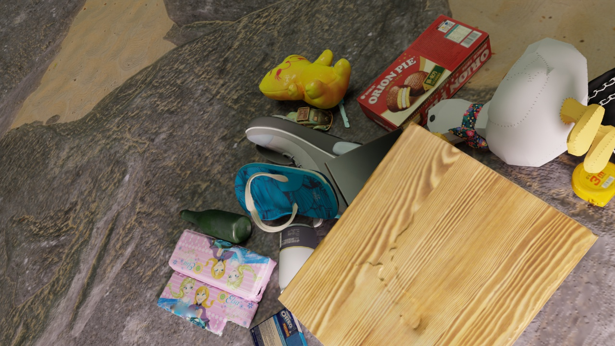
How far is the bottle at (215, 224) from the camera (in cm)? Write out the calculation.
Edges: (179, 215), (251, 231)
Real span ≈ 14.8 cm
Apparent span = sqrt((251 - 179)^2 + (231 - 215)^2) = 74 px
Focal length ≈ 440 px
Depth = focal length * real span / apparent span = 440 * 14.8 / 74 = 88.0 cm
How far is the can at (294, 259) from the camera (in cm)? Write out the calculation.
Edges: (316, 231), (278, 281)
Real span ≈ 10.6 cm
Apparent span = sqrt((316 - 278)^2 + (281 - 231)^2) = 63 px
Depth = focal length * real span / apparent span = 440 * 10.6 / 63 = 74.0 cm
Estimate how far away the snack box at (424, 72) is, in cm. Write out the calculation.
Edges: (377, 123), (475, 27)
Real span ≈ 25.4 cm
Apparent span = sqrt((475 - 377)^2 + (123 - 27)^2) = 137 px
Depth = focal length * real span / apparent span = 440 * 25.4 / 137 = 81.6 cm
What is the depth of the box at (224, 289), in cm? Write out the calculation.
Edges: (168, 260), (261, 299)
Real span ≈ 18.8 cm
Apparent span = sqrt((261 - 168)^2 + (299 - 260)^2) = 101 px
Depth = focal length * real span / apparent span = 440 * 18.8 / 101 = 81.9 cm
